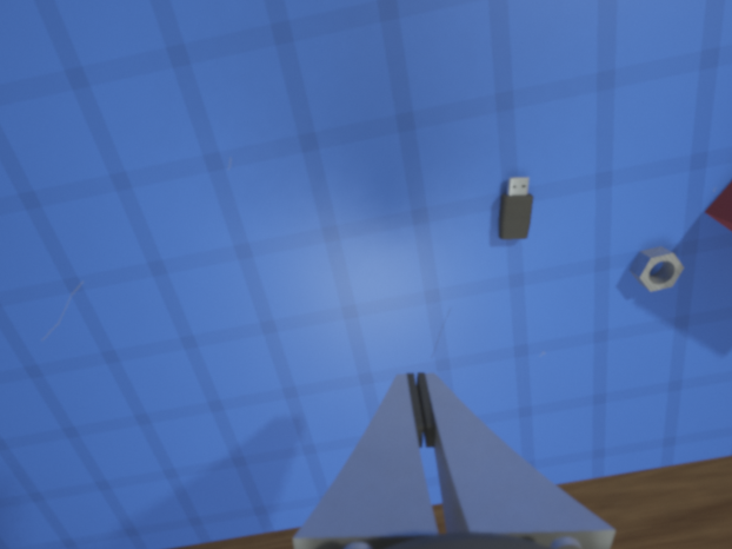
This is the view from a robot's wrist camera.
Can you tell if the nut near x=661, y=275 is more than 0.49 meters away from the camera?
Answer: no
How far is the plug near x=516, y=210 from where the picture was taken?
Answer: Roughly 0.182 meters from the viewpoint.
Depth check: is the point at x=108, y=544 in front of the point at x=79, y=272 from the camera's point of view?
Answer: no
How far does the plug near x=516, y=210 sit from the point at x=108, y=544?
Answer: I get 0.288 meters.
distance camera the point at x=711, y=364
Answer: 0.223 meters.
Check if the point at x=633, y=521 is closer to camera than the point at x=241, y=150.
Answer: no
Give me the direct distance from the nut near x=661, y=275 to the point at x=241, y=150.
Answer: It's about 0.185 meters.
